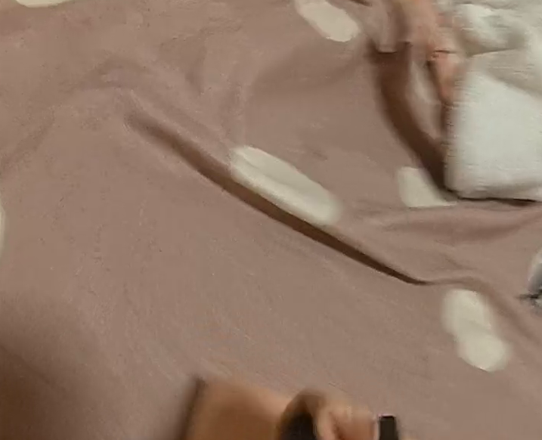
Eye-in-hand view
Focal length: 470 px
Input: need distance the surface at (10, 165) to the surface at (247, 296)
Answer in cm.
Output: Approximately 12.1 cm.
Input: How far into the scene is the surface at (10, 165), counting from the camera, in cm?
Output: Approximately 16.7 cm.
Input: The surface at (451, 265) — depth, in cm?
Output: Approximately 32.0 cm.
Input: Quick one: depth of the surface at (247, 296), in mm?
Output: Approximately 210 mm.
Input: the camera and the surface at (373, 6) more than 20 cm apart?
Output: Yep.
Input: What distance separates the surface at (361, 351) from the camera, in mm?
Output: Approximately 233 mm.
